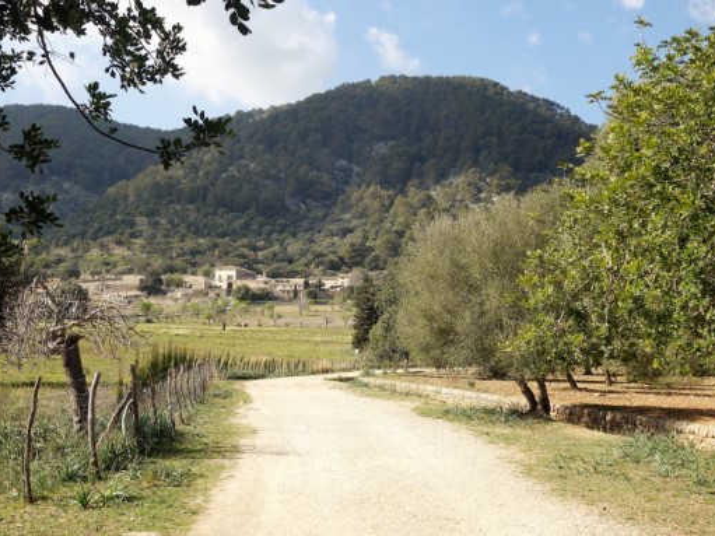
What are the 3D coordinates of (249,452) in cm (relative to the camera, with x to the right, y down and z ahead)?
(-254, 434, 1492)

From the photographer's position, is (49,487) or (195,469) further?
(195,469)

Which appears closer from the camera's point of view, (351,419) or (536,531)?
(536,531)

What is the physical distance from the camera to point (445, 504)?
408 inches

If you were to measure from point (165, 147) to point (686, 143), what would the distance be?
7.26 metres

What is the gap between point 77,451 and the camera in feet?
39.6

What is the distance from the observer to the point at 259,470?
41.7 feet

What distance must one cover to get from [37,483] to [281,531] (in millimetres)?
4639

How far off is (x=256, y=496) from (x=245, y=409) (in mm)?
14671

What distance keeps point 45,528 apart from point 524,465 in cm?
972

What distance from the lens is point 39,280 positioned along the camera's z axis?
14.4m

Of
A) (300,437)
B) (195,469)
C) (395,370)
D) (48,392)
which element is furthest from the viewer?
(395,370)

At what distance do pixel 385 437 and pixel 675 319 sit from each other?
10.6 metres

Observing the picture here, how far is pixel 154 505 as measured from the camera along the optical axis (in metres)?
9.57

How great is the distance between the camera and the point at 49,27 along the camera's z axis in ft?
12.9

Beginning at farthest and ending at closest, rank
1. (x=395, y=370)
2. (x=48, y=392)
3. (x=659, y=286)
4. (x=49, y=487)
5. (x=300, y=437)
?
1. (x=395, y=370)
2. (x=48, y=392)
3. (x=300, y=437)
4. (x=49, y=487)
5. (x=659, y=286)

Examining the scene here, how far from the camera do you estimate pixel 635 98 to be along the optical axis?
9976 mm

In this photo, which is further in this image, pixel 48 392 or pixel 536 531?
pixel 48 392

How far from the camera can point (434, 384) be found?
34.2m

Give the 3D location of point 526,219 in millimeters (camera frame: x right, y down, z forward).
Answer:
(5538, -1609, 21500)

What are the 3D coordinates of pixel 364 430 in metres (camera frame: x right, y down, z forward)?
(0.19, 4.85, 19.20)

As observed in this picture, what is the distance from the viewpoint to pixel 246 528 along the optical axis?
8.68m

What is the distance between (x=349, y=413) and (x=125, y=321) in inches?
435
